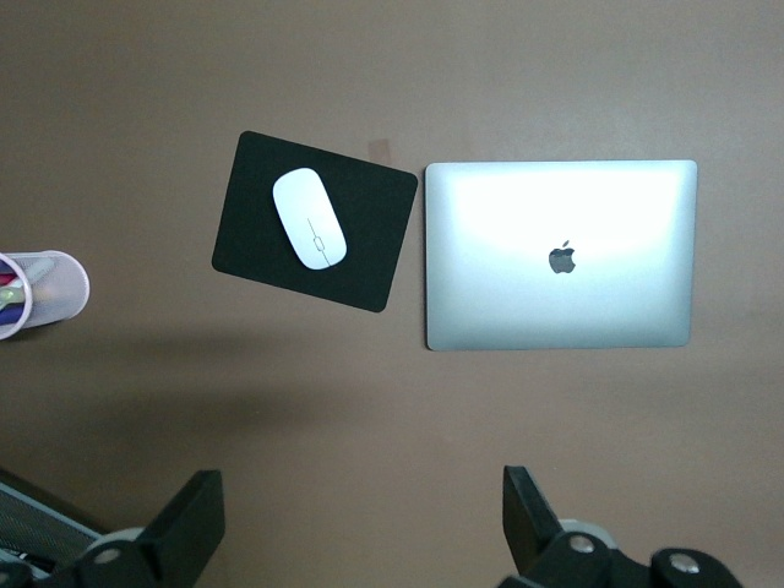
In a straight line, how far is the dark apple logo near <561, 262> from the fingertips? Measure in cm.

roughly 43.3 cm

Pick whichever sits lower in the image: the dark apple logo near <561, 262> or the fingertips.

the fingertips

